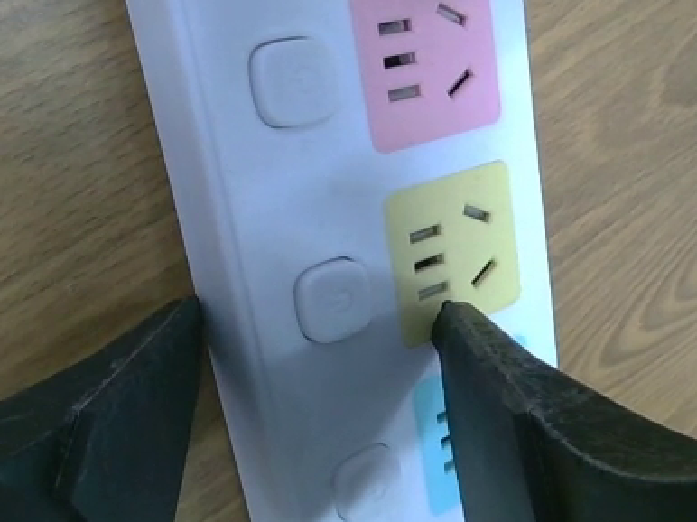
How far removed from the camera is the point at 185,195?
0.438 ft

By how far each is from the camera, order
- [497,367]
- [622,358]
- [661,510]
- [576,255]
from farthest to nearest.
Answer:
1. [622,358]
2. [576,255]
3. [497,367]
4. [661,510]

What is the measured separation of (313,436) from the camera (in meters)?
0.14

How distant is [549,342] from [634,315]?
8.1cm

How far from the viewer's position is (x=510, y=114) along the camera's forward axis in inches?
5.92

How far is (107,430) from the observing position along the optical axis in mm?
94

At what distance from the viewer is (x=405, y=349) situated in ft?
0.48

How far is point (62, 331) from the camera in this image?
0.462ft

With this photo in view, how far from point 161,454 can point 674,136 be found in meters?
0.19

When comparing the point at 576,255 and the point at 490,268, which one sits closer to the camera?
the point at 490,268

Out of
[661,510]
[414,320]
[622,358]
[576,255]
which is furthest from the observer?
[622,358]

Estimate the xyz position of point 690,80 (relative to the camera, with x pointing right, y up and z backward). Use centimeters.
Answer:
(11.3, 5.9, -22.9)

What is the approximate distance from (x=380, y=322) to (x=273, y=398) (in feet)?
0.09

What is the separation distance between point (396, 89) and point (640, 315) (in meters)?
0.14

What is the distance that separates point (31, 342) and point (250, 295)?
0.153 ft

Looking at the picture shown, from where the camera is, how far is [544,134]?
20.0 cm

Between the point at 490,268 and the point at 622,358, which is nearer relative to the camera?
the point at 490,268

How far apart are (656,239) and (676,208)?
1.3cm

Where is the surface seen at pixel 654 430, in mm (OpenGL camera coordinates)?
(35, -20, -82)

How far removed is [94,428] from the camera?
0.09 meters

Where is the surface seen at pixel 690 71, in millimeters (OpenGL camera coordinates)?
(112, 62, -229)

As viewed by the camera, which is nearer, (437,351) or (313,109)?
(313,109)

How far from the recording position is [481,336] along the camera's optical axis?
0.12m
